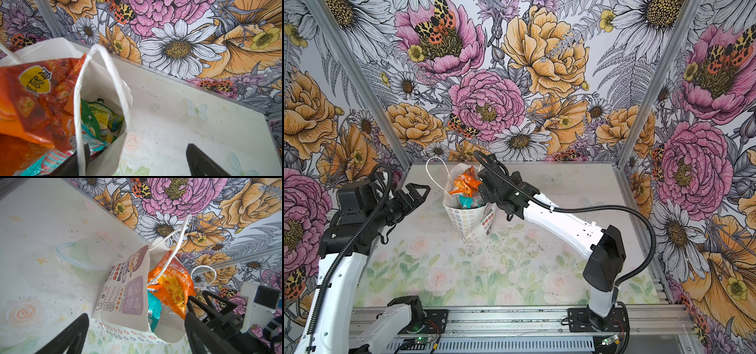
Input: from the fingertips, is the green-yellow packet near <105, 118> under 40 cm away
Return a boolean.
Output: true
